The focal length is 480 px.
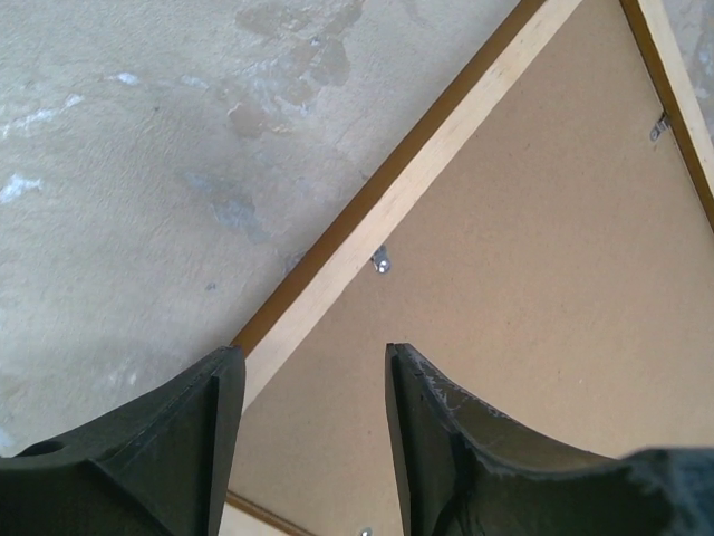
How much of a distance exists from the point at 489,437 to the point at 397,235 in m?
0.15

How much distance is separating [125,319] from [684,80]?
0.32m

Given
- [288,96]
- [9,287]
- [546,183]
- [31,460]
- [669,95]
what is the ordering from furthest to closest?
[669,95], [546,183], [288,96], [9,287], [31,460]

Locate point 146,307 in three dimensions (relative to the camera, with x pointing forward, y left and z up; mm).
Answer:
(181, 81, -15)

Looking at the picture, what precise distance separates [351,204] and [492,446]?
0.15 m

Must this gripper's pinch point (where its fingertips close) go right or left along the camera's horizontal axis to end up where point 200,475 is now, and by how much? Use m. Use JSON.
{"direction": "left", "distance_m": 0.020}

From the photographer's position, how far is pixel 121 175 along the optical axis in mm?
168

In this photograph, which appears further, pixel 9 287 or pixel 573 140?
pixel 573 140

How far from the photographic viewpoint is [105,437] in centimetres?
7.5

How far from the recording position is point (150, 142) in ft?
0.56

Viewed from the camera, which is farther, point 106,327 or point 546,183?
point 546,183

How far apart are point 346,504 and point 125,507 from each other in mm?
206

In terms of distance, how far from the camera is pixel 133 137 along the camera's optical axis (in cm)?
16.7

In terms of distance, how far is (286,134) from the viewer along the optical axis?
0.19 m

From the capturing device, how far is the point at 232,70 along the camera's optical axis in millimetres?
178

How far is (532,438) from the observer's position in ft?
0.26

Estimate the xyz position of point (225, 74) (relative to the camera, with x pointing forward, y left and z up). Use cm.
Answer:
(17.7, 4.9, 7.2)

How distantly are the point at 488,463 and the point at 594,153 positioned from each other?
25.0 cm

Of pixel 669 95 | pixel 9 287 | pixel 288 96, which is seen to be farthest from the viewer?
pixel 669 95

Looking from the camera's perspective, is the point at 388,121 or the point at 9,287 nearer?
the point at 9,287

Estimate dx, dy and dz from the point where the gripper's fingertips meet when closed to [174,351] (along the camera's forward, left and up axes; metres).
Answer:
(0.042, 0.061, -0.007)

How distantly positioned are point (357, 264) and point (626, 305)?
20.7 cm

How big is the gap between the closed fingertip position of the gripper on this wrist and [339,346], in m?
0.08

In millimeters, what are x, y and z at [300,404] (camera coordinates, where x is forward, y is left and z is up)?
(220, 26, -63)

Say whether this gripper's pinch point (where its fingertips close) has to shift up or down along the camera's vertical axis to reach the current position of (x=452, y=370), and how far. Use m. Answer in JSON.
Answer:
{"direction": "down", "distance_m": 0.027}

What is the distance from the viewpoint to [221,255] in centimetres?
19.1

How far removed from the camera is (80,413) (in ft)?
0.58
